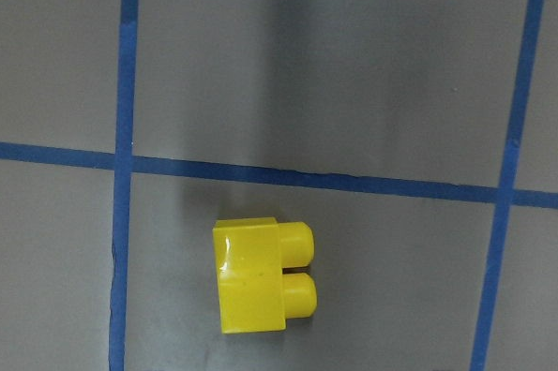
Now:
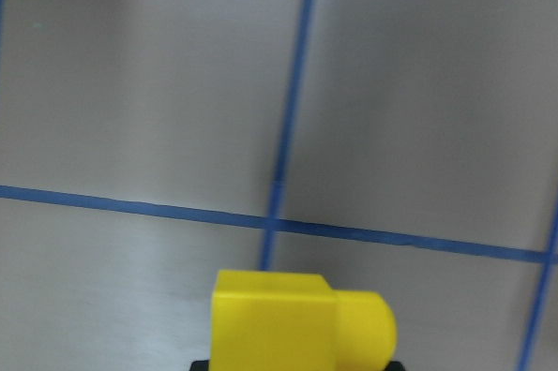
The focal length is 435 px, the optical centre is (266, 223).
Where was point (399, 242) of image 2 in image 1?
out of view
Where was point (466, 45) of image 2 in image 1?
out of view
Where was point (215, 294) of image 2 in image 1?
moved
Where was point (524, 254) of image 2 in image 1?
out of view
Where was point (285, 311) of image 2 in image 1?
moved
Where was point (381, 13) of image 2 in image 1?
out of view
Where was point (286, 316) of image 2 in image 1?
moved
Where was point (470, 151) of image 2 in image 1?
out of view
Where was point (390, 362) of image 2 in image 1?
on the gripper
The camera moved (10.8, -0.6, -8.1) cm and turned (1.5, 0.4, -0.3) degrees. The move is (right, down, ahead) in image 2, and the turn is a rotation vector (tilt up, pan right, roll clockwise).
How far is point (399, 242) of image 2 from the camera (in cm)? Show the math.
Match in image 1: out of view, so can't triangulate
Depth by eye ≈ 35.7 cm
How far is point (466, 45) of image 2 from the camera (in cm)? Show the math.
Match in image 1: out of view, so can't triangulate
Depth by eye ≈ 33.9 cm
